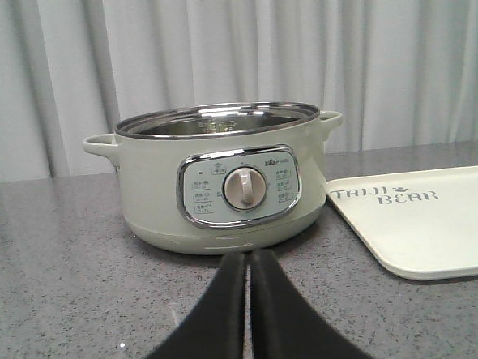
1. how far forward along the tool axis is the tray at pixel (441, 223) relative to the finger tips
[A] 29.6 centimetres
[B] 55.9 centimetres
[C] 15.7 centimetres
[A] 29.6 centimetres
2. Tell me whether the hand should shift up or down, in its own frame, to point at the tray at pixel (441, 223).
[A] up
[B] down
[B] down
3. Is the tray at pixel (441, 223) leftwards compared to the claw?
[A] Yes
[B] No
[B] No
